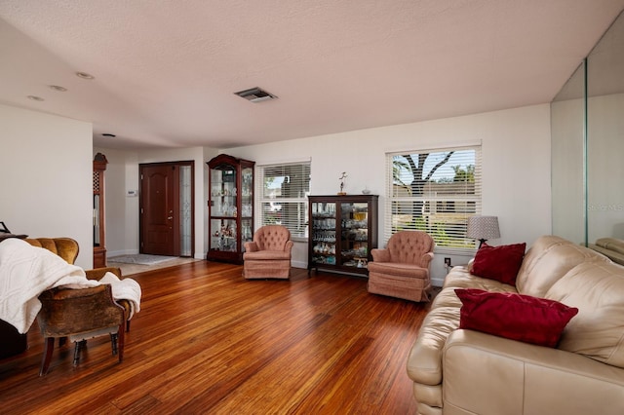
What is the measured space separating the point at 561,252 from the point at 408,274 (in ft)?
5.60

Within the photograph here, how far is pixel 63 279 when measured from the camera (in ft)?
6.48

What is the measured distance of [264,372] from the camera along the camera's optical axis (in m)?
2.11

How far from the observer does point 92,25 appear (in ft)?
6.90

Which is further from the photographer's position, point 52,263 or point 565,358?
point 52,263

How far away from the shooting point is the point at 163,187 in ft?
22.9

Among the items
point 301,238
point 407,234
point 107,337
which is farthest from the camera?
point 301,238

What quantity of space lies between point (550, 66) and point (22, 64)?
4.91 metres

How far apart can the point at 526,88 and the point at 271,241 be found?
420 centimetres

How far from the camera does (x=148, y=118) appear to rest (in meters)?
4.36

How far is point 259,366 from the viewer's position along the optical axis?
2.18 metres

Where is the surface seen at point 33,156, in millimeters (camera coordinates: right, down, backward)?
(-3848, -708, -4039)

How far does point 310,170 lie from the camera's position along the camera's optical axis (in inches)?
222

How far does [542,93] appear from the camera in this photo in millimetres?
3412

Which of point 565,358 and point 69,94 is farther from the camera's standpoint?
point 69,94

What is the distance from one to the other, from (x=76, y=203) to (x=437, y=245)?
5573 millimetres

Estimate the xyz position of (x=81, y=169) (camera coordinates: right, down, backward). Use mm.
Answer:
(-3567, -581, -4520)

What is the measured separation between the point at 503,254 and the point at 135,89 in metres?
4.31

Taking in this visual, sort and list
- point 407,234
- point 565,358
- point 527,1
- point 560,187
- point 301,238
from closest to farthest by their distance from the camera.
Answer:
point 565,358, point 527,1, point 560,187, point 407,234, point 301,238

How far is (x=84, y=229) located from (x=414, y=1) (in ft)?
17.3

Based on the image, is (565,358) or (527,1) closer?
(565,358)

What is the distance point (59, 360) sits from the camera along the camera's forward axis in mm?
2254

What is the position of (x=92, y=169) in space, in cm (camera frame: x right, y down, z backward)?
(-351, -60, -466)
